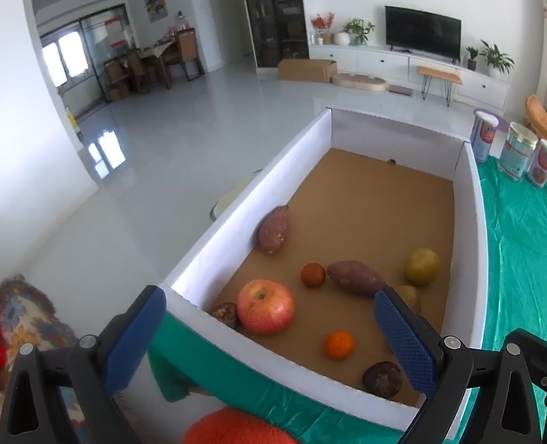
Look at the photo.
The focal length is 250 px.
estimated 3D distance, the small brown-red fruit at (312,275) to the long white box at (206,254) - 13.6cm
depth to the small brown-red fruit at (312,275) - 31.8cm
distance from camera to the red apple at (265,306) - 26.3cm
